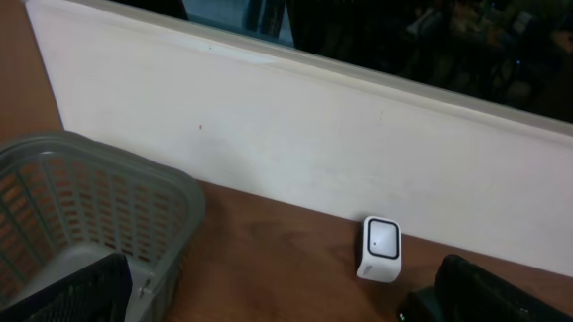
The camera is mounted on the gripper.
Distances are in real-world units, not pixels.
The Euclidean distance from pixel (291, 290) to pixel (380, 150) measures 34.5 centimeters.
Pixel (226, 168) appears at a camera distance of 79.1 centimeters.
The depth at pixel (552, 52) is 56.1 centimeters.
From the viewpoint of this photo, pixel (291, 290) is 66.6 centimeters away.
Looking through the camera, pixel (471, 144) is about 64.0 centimeters away.
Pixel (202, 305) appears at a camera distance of 60.7 centimeters.
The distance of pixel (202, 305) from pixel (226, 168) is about 31.4 centimeters.
